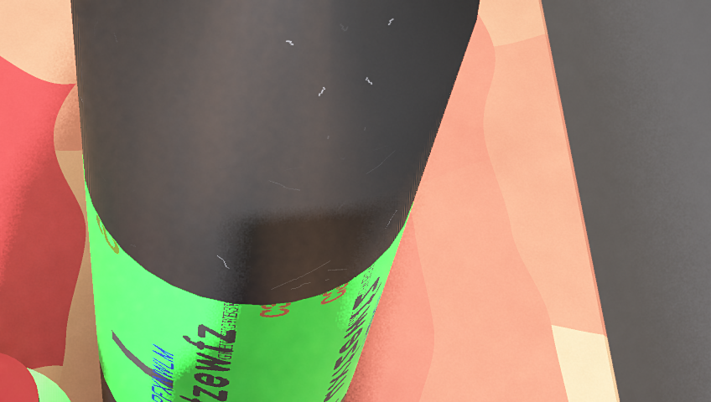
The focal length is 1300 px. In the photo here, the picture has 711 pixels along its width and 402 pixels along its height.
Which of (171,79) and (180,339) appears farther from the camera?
(180,339)

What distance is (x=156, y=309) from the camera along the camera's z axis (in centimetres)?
33.8

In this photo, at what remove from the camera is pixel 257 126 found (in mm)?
254

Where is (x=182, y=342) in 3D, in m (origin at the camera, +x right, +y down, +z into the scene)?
(-0.046, 0.038, 0.348)

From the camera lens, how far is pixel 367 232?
12.15 inches

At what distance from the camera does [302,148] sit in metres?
0.26

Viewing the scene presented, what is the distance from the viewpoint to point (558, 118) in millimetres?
556

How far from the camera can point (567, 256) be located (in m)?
0.52

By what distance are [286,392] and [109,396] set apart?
0.08 meters

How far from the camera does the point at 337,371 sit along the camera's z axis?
0.39 m

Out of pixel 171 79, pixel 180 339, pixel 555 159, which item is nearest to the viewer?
pixel 171 79

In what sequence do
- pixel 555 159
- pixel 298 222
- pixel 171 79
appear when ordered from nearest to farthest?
pixel 171 79
pixel 298 222
pixel 555 159

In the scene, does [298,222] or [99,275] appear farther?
[99,275]

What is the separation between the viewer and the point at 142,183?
11.34 inches

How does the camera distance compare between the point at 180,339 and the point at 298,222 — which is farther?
the point at 180,339

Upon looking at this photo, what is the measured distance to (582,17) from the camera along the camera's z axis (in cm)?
139.3

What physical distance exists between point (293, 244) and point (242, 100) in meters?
0.05

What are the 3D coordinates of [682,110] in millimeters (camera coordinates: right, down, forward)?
(338, -94, 1348)

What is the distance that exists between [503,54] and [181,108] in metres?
0.33

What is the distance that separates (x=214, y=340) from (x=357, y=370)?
0.15 metres

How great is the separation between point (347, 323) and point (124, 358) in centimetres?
7.2

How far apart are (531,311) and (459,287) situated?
0.096ft

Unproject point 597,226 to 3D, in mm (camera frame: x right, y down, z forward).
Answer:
(234, 25, 1262)
